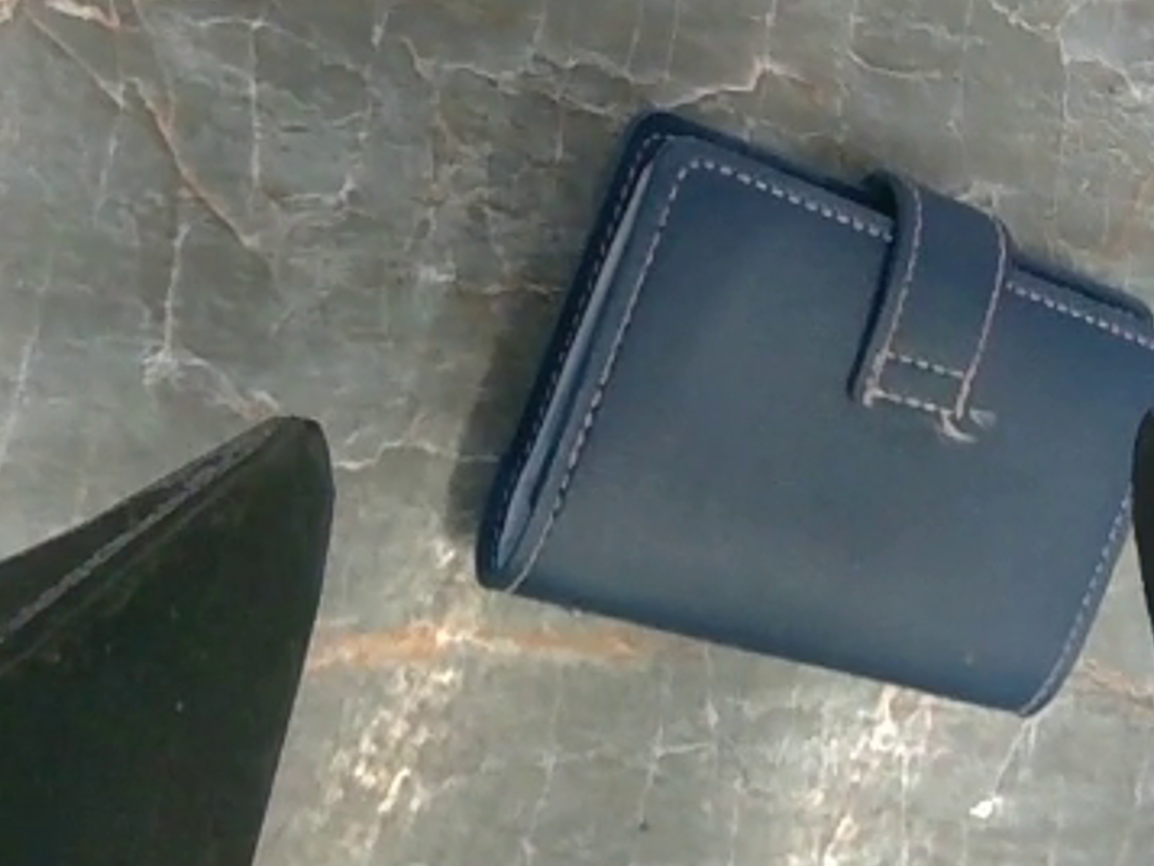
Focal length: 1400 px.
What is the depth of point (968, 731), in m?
0.260
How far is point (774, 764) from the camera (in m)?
0.244
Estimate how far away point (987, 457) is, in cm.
22.8
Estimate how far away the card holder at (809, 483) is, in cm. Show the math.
True size ≈ 7.8 cm
Edges: (778, 653), (905, 179)
Apparent size = √((905 - 778)² + (653 - 179)²) = 491 px
Distance from the camera = focal length · true size / apparent size = 1400 · 7.8 / 491 = 22.2 cm
